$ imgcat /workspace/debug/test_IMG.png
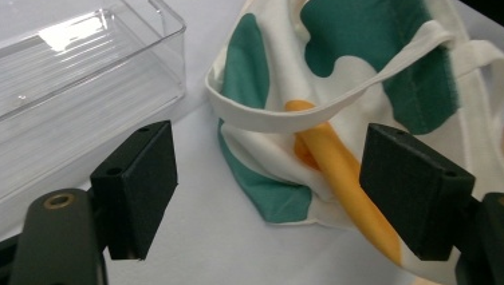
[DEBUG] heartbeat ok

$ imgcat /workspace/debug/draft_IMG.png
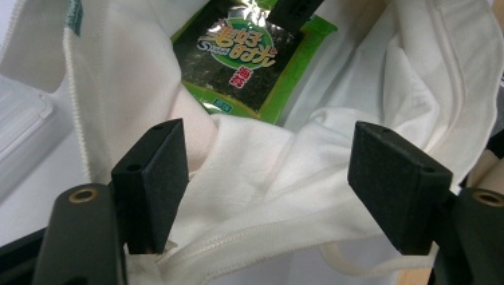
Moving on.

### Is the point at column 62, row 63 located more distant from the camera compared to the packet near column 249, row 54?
No.

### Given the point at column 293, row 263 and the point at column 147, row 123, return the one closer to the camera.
point at column 147, row 123

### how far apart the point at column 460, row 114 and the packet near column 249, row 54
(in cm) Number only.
14.4

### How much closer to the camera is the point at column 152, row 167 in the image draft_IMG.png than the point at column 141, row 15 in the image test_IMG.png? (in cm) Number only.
24.9

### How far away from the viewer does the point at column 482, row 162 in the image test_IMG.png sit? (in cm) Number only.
13.8

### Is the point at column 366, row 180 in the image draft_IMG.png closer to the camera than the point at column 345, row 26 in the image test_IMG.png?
Yes.

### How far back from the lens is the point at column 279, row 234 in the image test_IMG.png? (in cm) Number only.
23.3

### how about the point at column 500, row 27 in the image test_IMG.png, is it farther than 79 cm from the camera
No.

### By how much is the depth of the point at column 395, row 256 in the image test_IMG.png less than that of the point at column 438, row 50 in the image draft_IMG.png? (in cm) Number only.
4.4

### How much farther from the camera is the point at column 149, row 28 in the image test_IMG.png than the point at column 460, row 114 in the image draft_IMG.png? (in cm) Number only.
14.4

